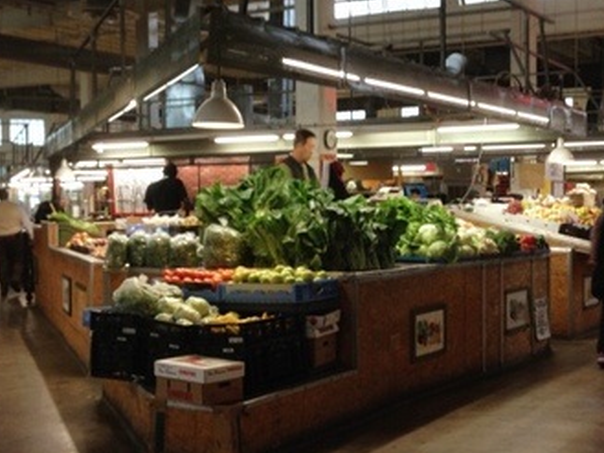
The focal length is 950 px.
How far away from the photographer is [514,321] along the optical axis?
8.61 metres

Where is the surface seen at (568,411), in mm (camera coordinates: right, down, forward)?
(1898, 1322, 6697)

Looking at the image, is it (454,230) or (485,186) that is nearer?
(454,230)

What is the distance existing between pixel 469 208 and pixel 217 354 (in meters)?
7.10

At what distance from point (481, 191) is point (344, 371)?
37.3 ft

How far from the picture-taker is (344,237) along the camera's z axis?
6.84 m

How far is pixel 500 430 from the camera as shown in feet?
20.5

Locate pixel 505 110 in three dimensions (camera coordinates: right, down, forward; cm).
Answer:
(227, -129, 1049)

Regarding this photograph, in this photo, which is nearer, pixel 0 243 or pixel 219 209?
pixel 219 209

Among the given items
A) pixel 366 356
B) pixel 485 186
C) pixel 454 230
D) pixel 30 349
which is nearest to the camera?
pixel 366 356

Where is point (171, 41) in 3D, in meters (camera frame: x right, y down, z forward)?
(-0.89, -1.28, 6.59)

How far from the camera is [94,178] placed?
19.4 m

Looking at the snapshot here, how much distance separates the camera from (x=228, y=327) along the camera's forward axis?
578 centimetres

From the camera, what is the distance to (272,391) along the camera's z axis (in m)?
5.84

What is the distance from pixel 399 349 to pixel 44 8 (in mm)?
15677

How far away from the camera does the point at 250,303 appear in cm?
630

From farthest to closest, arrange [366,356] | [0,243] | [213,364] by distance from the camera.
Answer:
[0,243]
[366,356]
[213,364]

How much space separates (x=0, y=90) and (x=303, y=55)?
28526 millimetres

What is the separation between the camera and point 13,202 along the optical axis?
14748 mm

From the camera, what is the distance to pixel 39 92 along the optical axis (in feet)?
111

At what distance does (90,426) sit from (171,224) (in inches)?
124

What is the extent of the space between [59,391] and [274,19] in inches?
511

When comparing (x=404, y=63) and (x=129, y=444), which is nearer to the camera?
(x=129, y=444)
